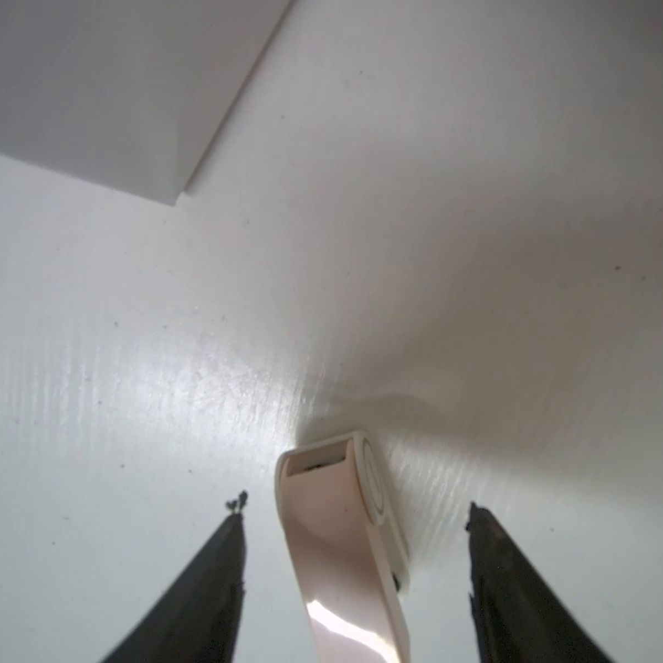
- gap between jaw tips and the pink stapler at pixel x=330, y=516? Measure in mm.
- 9mm.
